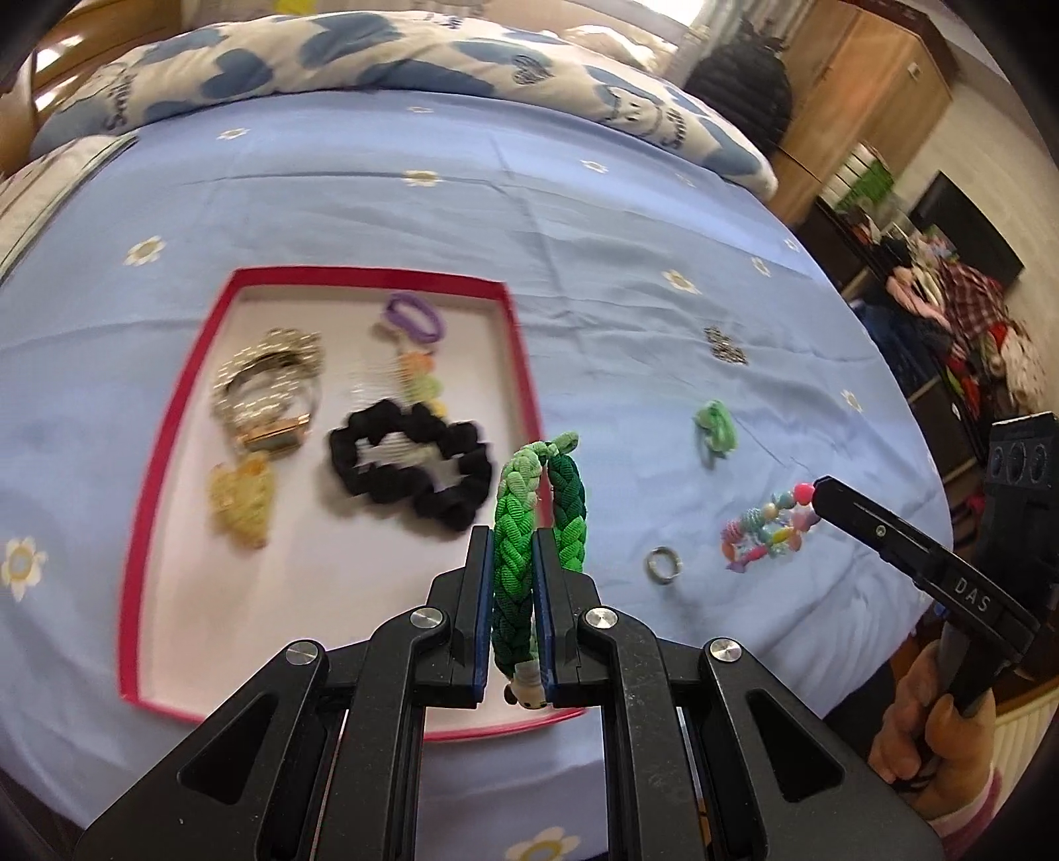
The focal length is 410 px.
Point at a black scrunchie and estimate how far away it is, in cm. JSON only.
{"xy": [454, 506], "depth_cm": 19.7}
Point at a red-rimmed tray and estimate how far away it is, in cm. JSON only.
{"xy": [207, 611], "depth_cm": 14.3}
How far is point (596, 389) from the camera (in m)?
0.300
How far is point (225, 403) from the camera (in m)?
0.192
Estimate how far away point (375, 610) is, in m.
0.174
